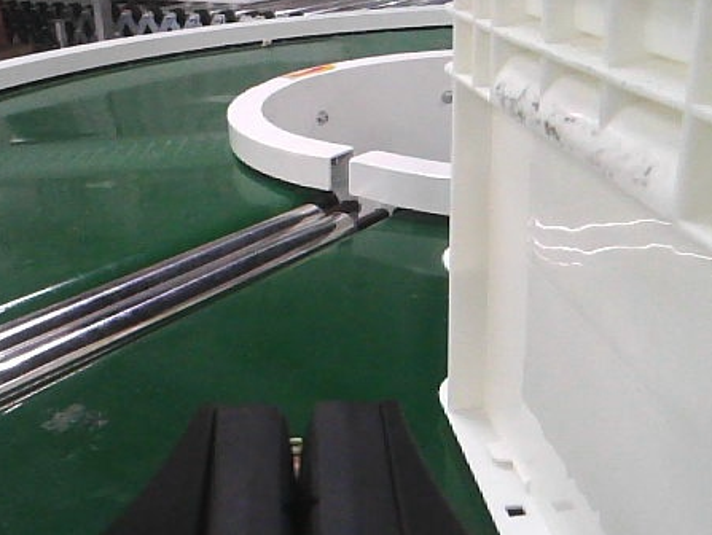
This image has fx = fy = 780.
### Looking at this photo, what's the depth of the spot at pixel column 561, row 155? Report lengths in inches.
10.9

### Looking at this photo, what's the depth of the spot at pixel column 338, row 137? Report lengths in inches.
44.7

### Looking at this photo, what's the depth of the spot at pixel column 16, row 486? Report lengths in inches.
14.7

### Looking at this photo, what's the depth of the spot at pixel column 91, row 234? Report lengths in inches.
26.3

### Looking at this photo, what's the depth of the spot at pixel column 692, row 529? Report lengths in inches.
8.4

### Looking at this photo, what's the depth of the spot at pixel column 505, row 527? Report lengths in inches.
13.4

